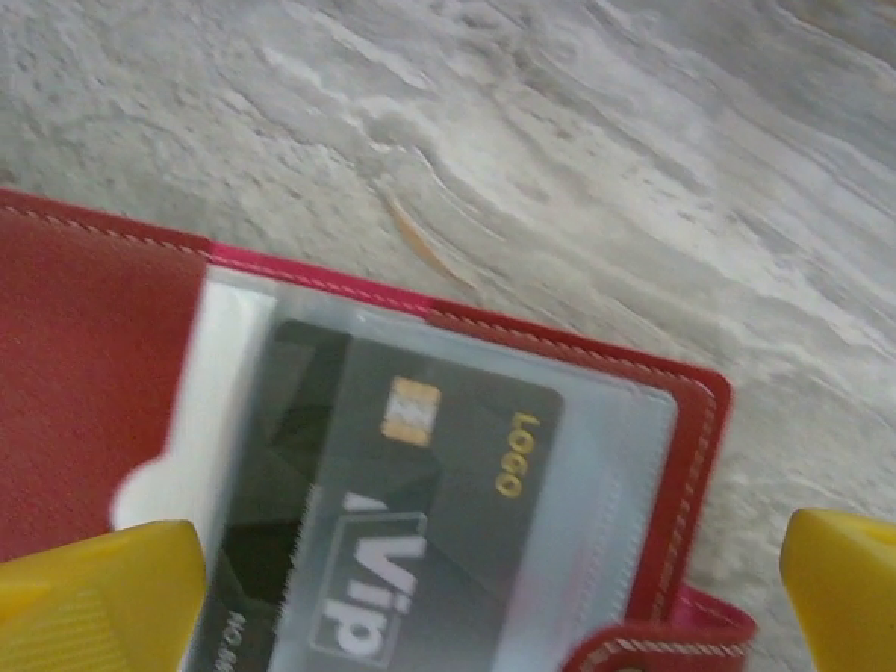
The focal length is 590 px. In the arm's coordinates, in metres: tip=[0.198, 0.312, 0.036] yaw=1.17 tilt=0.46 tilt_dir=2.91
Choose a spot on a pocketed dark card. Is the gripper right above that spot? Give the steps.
Pocketed dark card: pixel (409, 501)
Where the gripper would land: (498, 517)
Offset right in the image ≈ -0.016 m
Offset up in the image ≈ 0.003 m
Image right, in the arm's axes = (cos(yaw), sin(yaw)) = (cos(1.17), sin(1.17)) = (0.390, 0.921)
Image up, in the arm's axes = (-sin(yaw), cos(yaw)) = (-0.921, 0.390)
Move = offset right × image right + offset up × image up = -0.016 × (0.390, 0.921) + 0.003 × (-0.921, 0.390) = (-0.009, -0.014) m
Goal = tip + move = (0.198, 0.312) + (-0.009, -0.014) = (0.189, 0.298) m
Length of the move = √((-0.009)² + (-0.014)²) = 0.017 m
Lined up (within 0.02 m)? 0.017 < 0.02, so yes
